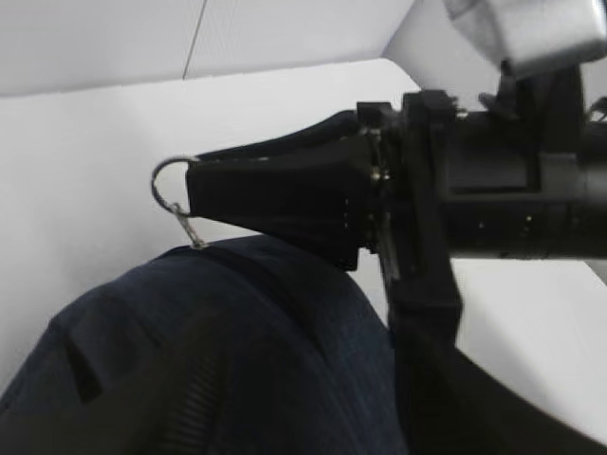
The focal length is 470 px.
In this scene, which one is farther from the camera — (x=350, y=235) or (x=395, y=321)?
(x=350, y=235)

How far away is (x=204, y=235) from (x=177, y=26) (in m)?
0.237

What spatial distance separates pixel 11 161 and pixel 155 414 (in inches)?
15.74

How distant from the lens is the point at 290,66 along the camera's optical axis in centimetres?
69.2

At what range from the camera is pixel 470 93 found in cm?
74.5

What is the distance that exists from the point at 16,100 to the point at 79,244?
16.7 centimetres

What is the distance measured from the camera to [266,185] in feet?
0.565

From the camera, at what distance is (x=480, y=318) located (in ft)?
1.679

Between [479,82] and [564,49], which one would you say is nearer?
[564,49]

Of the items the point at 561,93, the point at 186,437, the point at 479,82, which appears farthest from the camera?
the point at 479,82

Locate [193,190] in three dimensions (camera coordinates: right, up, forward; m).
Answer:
(-0.042, 0.008, 0.179)

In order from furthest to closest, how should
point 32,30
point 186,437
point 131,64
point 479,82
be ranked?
point 479,82, point 131,64, point 32,30, point 186,437

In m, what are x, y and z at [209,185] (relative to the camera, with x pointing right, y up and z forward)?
(-0.036, 0.010, 0.177)

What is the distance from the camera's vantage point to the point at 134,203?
42.0 cm

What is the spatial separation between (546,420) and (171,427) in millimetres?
59

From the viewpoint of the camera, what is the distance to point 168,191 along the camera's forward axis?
443mm

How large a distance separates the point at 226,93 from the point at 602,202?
0.480 m

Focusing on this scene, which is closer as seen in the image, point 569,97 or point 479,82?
point 569,97

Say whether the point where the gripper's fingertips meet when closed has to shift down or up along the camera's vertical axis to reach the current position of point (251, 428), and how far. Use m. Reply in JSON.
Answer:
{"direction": "down", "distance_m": 0.031}

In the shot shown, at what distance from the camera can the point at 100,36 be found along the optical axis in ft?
1.495

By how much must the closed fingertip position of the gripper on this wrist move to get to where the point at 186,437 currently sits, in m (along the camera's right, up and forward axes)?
(-0.024, -0.005, -0.036)

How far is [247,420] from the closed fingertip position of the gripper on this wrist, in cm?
4.2

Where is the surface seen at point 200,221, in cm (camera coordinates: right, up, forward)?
(-9.6, -0.9, 43.8)

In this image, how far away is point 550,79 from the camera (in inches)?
5.96

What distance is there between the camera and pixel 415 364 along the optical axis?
10.2 centimetres

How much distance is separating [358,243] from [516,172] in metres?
0.059

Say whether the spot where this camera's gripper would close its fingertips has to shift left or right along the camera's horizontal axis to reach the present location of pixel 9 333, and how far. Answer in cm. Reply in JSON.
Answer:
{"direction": "left", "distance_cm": 20.0}
